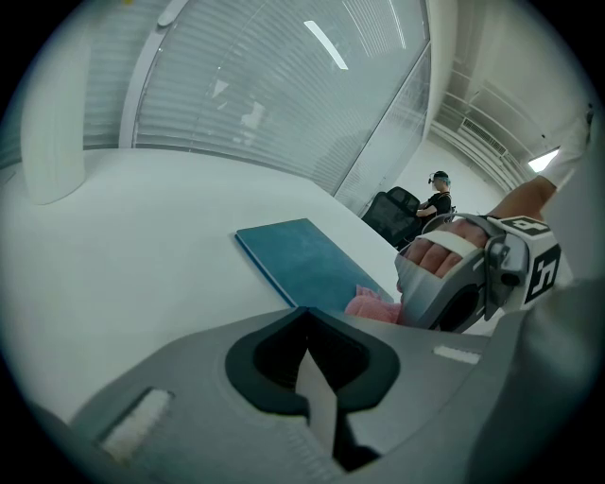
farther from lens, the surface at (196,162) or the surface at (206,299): The surface at (196,162).
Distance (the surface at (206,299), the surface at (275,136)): 20.4in.
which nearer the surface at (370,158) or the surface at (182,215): The surface at (182,215).
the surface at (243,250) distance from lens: 6.1in.
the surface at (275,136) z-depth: 16.7in.
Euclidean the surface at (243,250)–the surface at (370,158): 49.6in.
